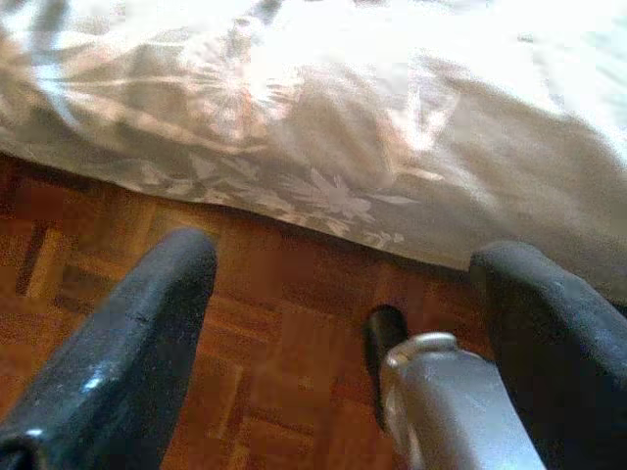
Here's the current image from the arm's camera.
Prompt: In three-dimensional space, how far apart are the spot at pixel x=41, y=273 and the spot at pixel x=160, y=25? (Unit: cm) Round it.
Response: 60

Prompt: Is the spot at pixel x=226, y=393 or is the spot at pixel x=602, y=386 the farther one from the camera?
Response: spot at pixel x=226, y=393

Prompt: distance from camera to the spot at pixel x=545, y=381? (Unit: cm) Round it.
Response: 7

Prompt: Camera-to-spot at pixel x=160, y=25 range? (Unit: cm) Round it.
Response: 26

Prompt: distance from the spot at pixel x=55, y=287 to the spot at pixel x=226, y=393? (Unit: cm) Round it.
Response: 35

